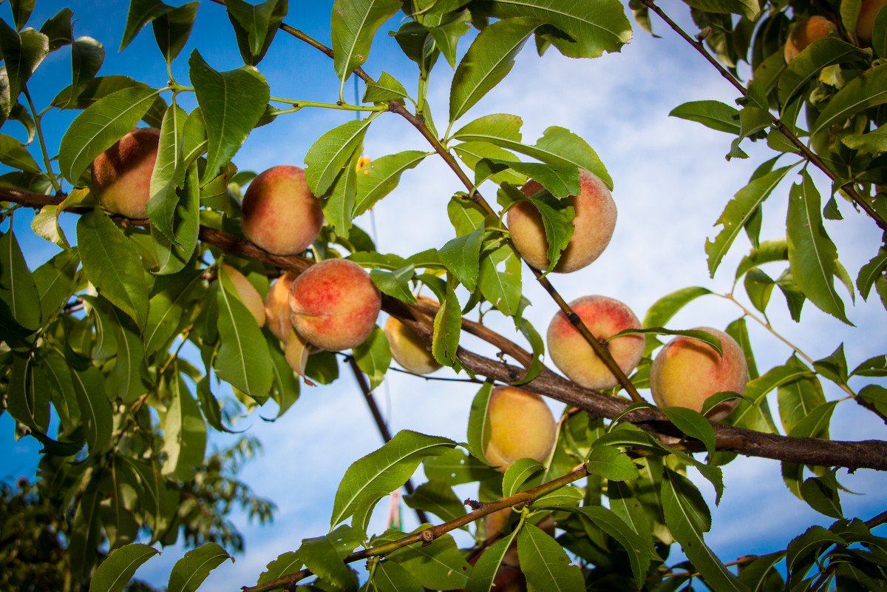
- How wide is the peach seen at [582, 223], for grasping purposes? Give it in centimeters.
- 6.1 cm
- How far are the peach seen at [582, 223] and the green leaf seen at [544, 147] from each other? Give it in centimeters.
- 5.6 cm
